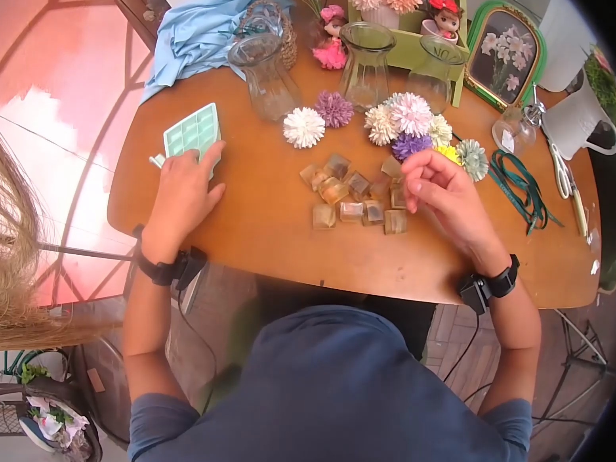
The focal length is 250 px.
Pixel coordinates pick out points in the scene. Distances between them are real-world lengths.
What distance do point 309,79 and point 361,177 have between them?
0.224m

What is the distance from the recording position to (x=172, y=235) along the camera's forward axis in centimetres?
27.6

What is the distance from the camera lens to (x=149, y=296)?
271 mm

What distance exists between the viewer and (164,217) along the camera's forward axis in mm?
276

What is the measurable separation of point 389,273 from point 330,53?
1.279ft

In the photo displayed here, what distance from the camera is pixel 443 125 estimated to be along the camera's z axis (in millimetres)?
317

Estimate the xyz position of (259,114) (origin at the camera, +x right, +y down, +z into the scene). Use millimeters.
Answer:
(-81, -208, 392)

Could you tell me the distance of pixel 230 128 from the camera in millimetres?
408

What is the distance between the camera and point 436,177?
0.256 meters

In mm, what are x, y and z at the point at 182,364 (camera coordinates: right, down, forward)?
(-723, 806, 1158)

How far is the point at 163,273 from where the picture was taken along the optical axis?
278 millimetres

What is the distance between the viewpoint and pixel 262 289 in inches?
22.05

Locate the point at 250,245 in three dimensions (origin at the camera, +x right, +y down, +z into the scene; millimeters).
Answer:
(-86, 22, 359)

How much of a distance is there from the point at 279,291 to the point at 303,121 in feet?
1.240

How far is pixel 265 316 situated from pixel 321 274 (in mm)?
294

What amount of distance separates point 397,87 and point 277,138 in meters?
0.224

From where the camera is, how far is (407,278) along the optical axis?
33.1 centimetres

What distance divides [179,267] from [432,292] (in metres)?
0.372
